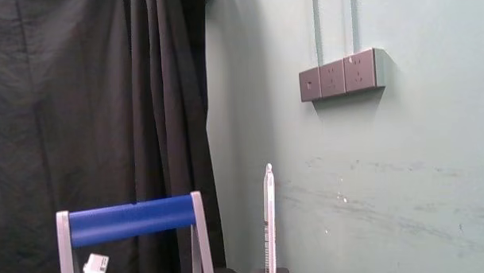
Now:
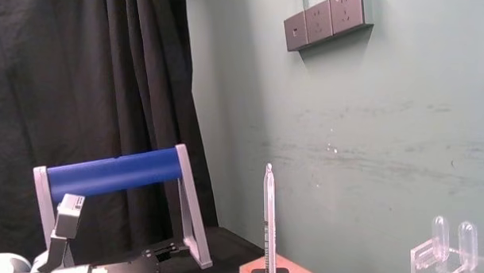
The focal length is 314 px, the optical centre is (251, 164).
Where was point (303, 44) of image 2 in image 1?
[316, 96]
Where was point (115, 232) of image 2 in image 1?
[124, 263]
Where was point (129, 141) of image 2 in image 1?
[143, 176]
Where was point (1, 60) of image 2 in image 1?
[30, 95]
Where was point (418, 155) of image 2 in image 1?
[427, 214]
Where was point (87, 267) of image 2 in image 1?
out of view
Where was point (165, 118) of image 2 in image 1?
[180, 158]
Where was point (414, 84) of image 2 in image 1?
[423, 147]
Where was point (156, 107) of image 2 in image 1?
[172, 146]
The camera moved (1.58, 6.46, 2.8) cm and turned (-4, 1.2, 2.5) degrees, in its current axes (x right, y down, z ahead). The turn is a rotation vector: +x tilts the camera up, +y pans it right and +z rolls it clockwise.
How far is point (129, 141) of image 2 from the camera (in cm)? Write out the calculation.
Match in image 1: (143, 176)
Lens distortion: small
With the camera's turn undone = (143, 176) rotated by (4, -1.2, -2.5) degrees = (136, 159)
Parallax in y = 159 - 141 = 18 px
Pixels from centre = 159 - 164 = -5 px
Depth = (focal length * move down - pixels from centre * move ahead) / parallax = (314 * 6.46 - (-5) * 2.8) / 18 = (2028.44 - (-14)) / 18 = 2042.44 / 18 = 113.5 cm
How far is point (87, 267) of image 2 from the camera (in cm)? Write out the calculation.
Match in image 1: out of view, so can't triangulate
Depth ~ 45.4 cm
